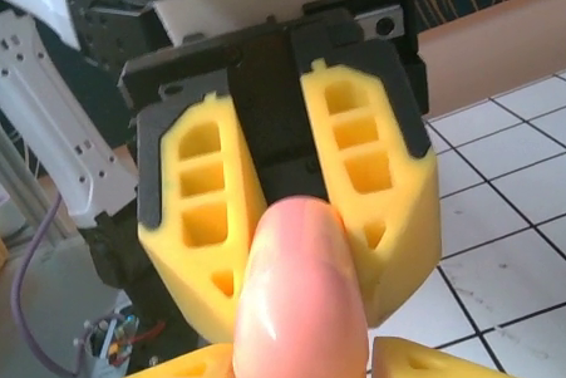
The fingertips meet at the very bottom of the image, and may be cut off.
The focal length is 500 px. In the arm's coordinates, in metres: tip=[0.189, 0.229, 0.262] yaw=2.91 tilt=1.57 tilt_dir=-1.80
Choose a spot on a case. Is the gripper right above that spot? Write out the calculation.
Case: at (300, 317)
Going straight down, the gripper lands at: (304, 366)
Offset right in the picture ≈ 0.006 m
Offset up in the picture ≈ -0.011 m (measured in the arm's xy plane; from this camera angle, the point appears above the landing spot)
Picture right, in the arm's axes = (cos(yaw), sin(yaw)) = (cos(2.91), sin(2.91)) = (-0.973, 0.230)
Picture up, in the arm's axes = (-sin(yaw), cos(yaw)) = (-0.230, -0.973)
Move = offset right · picture right + offset up · picture up = 0.006 · (-0.973, 0.230) + (-0.011) · (-0.230, -0.973) = (-0.003, 0.012) m
New position = tip + move = (0.189, 0.229) + (-0.003, 0.012) = (0.186, 0.241) m
Length of the move = √((-0.003)² + 0.012²) = 0.012 m
Lined up (within 0.02 m)? 0.012 < 0.02, so yes
